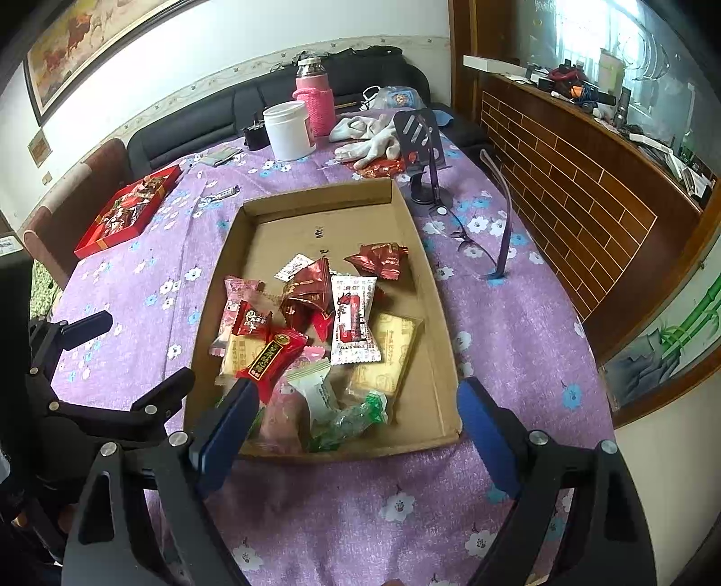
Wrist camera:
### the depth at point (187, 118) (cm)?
111.5 centimeters.

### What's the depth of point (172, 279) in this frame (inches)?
12.8 inches.

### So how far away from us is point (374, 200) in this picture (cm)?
34.7 centimeters.

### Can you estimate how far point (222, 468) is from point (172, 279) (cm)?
34.8 centimeters.

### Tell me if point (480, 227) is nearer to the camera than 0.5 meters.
Yes.

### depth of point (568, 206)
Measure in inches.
25.9 inches.

